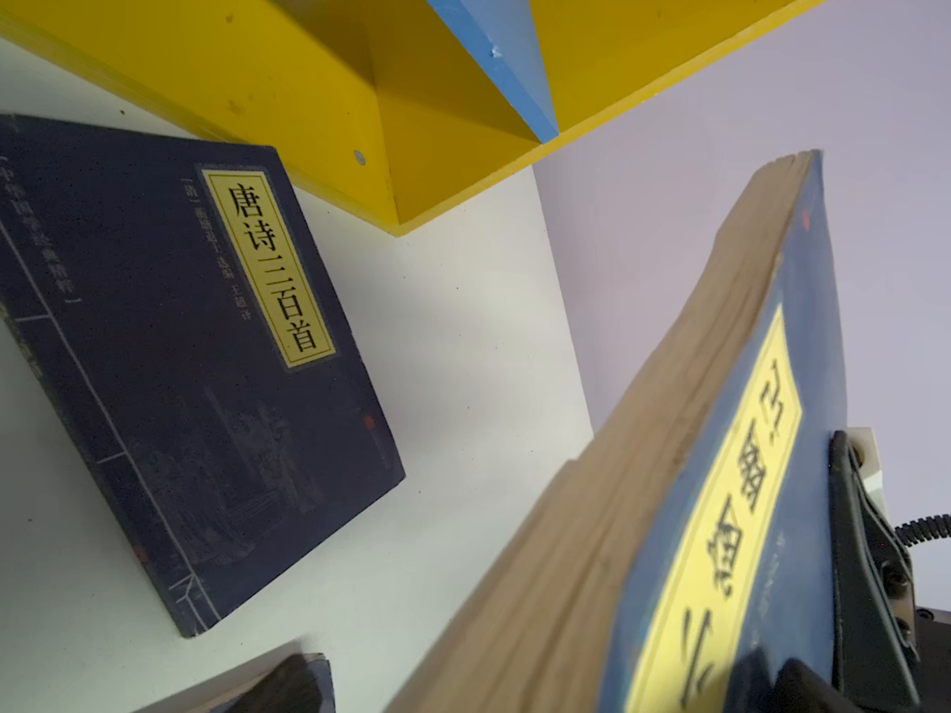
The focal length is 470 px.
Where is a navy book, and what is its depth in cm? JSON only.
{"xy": [138, 244], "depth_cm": 19.6}
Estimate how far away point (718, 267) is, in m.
0.112
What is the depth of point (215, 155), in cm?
23.3
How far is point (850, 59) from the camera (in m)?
0.560
